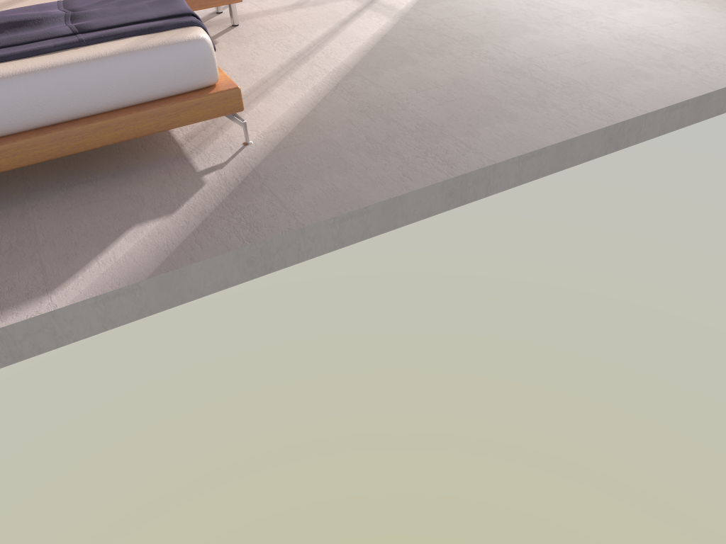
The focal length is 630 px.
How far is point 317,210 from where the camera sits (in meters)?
2.74

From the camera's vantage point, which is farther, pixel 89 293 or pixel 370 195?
pixel 370 195

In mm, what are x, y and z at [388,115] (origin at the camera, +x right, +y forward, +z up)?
(138, 3453, 859)

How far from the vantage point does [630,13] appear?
462cm

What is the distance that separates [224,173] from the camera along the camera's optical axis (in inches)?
119

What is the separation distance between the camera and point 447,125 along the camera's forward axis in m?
3.33

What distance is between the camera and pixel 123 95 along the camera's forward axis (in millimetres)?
2876

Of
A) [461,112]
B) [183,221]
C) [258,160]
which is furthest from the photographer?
[461,112]

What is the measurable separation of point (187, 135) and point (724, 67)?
3156 mm

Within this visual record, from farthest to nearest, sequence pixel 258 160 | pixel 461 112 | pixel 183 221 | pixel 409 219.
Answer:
pixel 461 112, pixel 258 160, pixel 409 219, pixel 183 221

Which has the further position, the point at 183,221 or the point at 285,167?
the point at 285,167

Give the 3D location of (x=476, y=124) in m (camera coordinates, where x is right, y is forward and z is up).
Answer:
(0.60, 3.32, 0.78)

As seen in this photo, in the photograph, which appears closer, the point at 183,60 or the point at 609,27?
the point at 183,60

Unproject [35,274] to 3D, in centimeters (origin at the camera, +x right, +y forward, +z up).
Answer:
(-129, 247, -1)

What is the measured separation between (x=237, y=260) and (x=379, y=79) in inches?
71.8

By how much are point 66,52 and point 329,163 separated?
127cm

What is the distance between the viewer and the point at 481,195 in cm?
306

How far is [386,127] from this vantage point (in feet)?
11.0

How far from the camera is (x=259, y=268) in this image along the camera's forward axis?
2.65m

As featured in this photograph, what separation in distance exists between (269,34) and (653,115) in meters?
2.74

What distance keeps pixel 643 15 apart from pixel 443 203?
2.76 m

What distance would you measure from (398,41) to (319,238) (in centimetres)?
226

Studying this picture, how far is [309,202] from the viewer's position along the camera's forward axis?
9.15 ft
